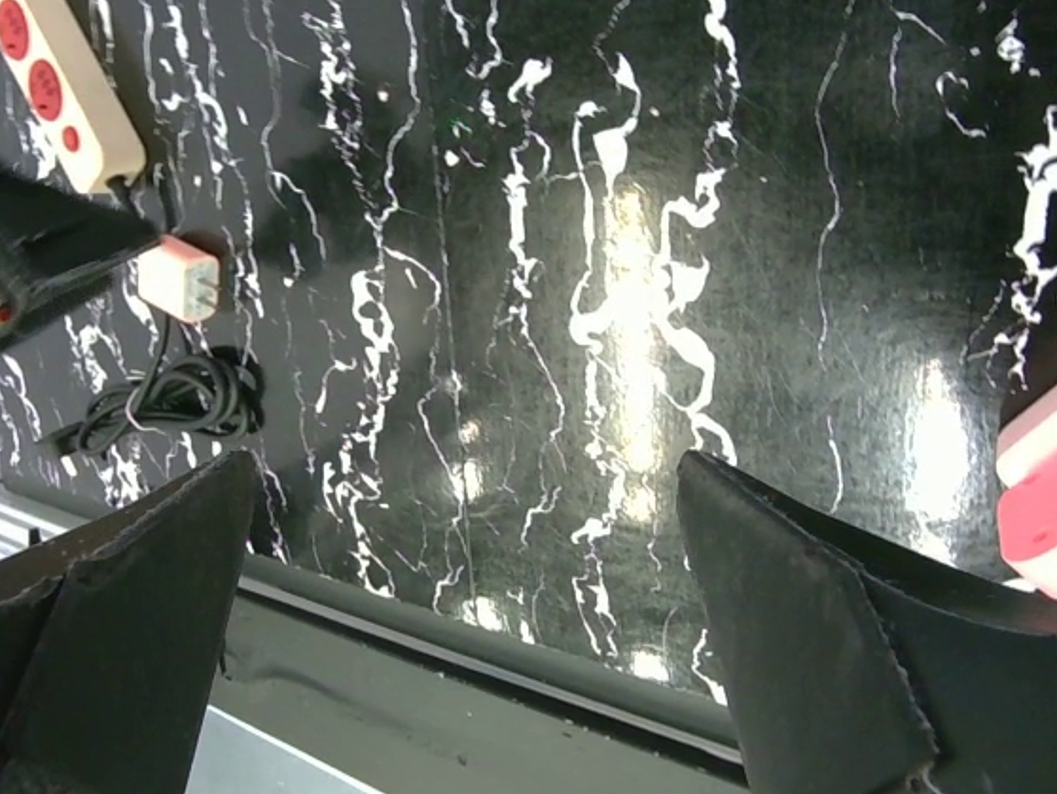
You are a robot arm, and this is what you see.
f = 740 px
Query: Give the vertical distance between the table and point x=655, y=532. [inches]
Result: 0.0
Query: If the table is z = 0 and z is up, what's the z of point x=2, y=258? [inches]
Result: 5.8
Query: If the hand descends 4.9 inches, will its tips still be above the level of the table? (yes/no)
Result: yes
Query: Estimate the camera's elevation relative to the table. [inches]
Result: 11.6
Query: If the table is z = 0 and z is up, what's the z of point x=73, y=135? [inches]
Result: 1.2
